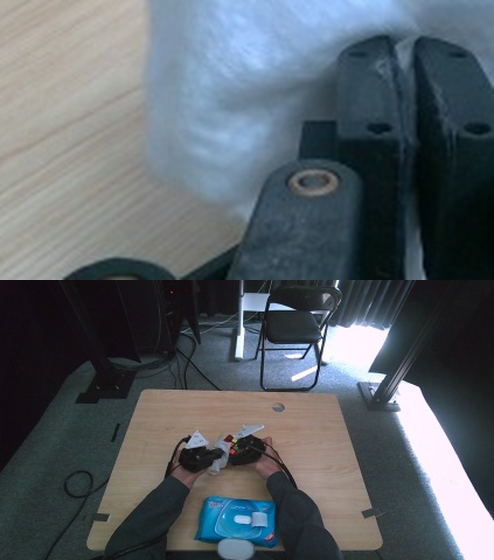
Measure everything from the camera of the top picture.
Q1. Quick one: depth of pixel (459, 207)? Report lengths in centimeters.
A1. 7.1cm, roughly.

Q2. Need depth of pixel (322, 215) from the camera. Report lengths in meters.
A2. Pixel (322, 215) sits about 0.065m away.

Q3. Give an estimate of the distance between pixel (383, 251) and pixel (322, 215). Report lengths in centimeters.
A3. Roughly 1.7cm.

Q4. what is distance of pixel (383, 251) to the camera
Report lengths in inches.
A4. Approximately 3.0in.

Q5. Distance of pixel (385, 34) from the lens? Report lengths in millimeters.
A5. Its depth is about 94mm.

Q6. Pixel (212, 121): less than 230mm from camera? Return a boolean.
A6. true

